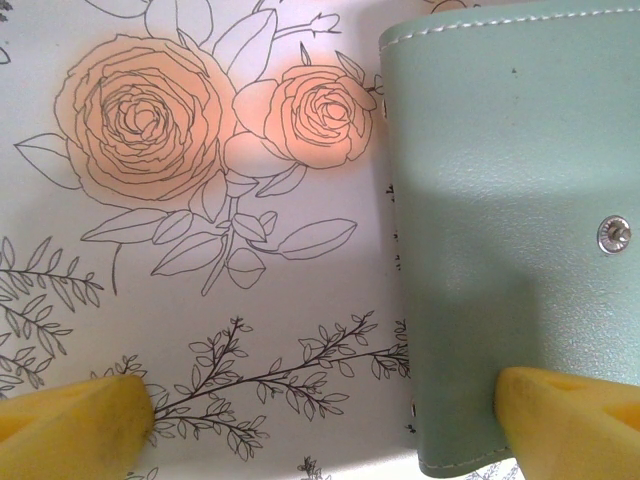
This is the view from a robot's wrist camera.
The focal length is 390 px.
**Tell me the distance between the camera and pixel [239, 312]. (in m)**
0.095

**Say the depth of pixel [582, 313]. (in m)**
0.090

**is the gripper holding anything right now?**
no, its fingers are spread apart with nothing gripped between them.

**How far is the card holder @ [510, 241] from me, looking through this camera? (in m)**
0.086

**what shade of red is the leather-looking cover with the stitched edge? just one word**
green

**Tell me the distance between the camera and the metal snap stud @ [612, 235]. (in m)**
0.088

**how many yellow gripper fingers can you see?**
there are two yellow fingers, one in each bottom corner.

